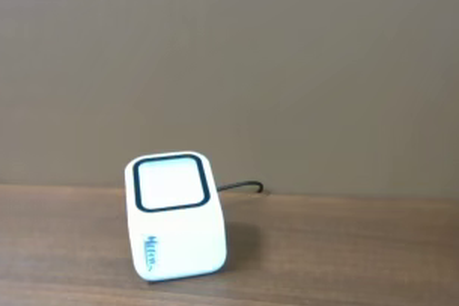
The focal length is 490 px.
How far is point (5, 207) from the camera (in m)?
0.652
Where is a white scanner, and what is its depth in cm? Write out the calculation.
Location: (175, 216)
Opposite edges: (128, 221), (219, 209)
Span in the image = √((219 - 128)² + (221 - 209)²) = 92 px
Real span ≈ 8.7 cm
Depth = focal length × real span / span in the image = 490 × 8.7 / 92 = 46.3 cm
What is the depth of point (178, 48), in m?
0.595
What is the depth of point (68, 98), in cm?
64.9
